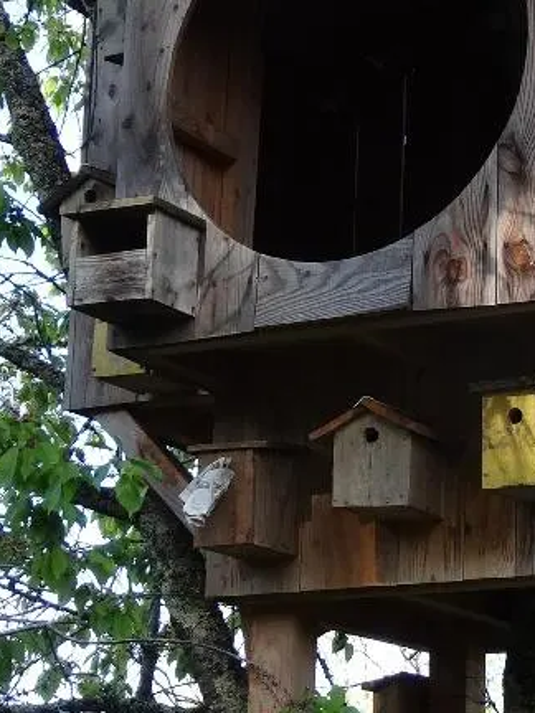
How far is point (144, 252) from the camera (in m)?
4.605
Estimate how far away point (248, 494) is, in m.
4.793
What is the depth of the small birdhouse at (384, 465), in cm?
456.6
